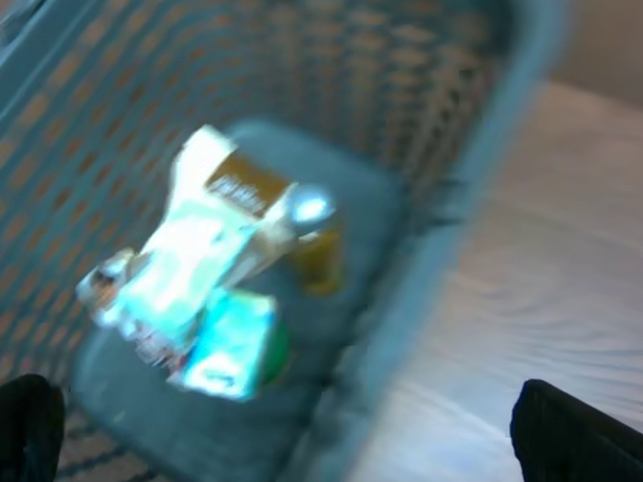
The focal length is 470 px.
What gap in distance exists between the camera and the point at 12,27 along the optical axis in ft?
0.83

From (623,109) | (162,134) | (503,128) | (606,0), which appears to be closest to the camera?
(503,128)

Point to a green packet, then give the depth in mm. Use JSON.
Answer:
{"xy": [233, 347], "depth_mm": 320}

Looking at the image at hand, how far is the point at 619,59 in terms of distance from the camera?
51.3 cm

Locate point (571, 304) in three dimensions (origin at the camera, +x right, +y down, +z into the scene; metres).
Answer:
(0.238, 0.061, 0.468)

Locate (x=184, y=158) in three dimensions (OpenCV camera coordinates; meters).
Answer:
(-0.135, -0.081, 0.449)

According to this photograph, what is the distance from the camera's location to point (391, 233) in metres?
0.47

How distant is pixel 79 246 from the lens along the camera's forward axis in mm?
374

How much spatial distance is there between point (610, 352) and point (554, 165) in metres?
0.19

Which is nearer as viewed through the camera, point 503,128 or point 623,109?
point 503,128

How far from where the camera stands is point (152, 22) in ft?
1.10

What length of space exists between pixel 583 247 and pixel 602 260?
0.02m

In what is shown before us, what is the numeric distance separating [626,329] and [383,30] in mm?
354

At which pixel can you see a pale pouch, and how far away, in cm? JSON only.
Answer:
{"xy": [193, 237], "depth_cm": 42.0}

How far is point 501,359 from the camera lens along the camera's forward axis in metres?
0.46

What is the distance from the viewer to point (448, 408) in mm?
444

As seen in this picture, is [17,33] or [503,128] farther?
[17,33]

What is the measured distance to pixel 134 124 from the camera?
36.9 cm

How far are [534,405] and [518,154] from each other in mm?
479
